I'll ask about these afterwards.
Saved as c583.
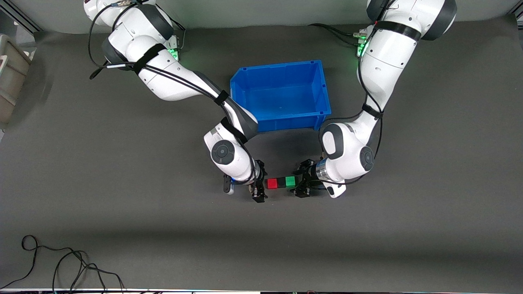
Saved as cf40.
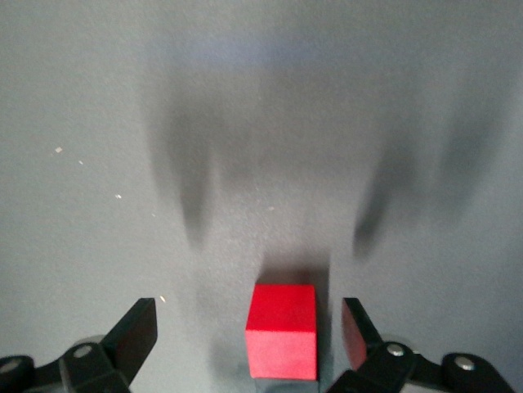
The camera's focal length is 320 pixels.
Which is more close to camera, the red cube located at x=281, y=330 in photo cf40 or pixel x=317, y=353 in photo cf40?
The red cube located at x=281, y=330 in photo cf40.
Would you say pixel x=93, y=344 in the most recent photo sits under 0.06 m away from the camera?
Nope.
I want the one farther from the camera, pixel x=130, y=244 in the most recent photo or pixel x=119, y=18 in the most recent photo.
Pixel x=130, y=244 in the most recent photo.
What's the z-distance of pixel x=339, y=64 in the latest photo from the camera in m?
Approx. 0.132 m.
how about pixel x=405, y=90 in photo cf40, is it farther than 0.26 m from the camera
Nope.
